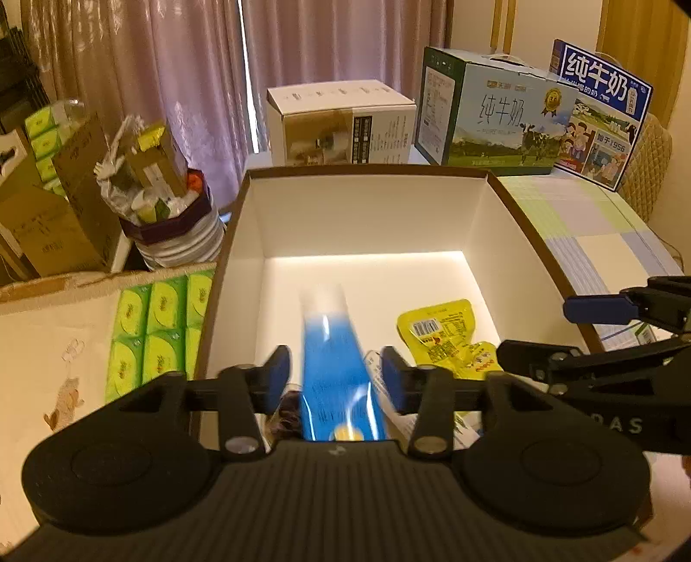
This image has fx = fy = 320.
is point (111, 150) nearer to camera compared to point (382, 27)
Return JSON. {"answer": true}
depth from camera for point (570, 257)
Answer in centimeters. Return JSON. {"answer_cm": 35.8}
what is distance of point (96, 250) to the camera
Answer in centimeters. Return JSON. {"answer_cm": 69.2}
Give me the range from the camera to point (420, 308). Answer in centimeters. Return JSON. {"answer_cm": 30.7}
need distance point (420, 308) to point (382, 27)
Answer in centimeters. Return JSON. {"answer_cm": 118.2}
